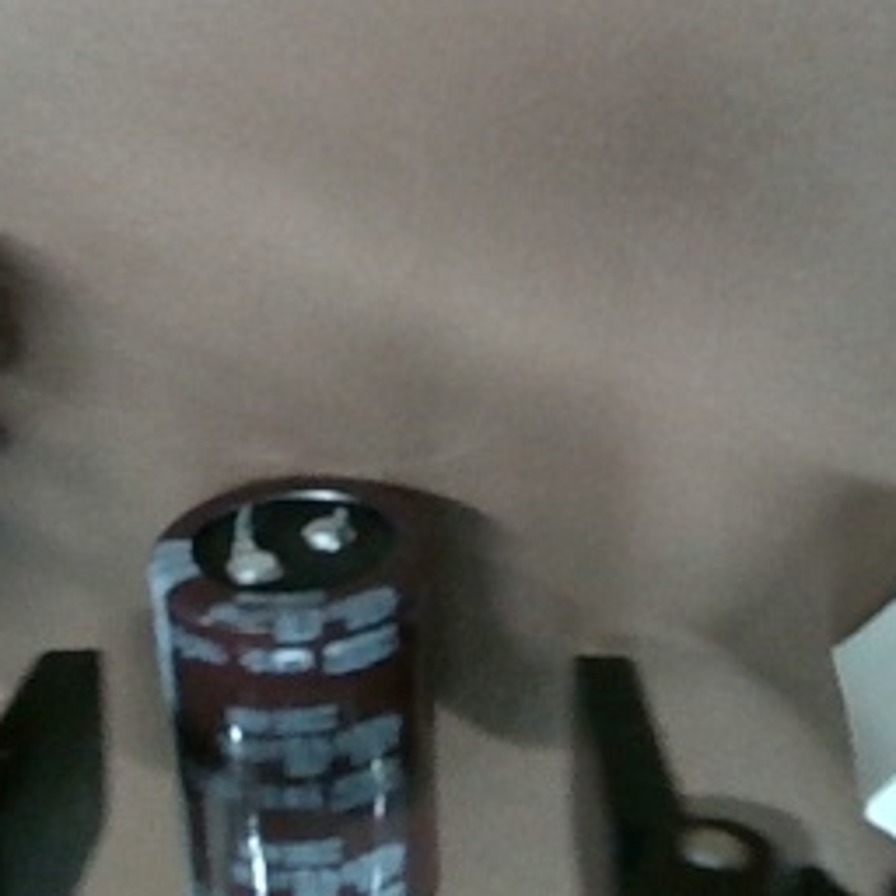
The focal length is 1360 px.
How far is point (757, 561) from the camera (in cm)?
15.5
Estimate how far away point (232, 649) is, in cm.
13.4
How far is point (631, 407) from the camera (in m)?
0.150
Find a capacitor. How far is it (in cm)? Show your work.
Pixel: (295, 764)
Endpoints: (173, 729), (432, 729)
Span in the image = 432 − 173 = 259 px
Real span ≈ 2.7 cm
Distance = focal length × real span / span in the image = 1360 × 2.7 / 259 = 14.2 cm
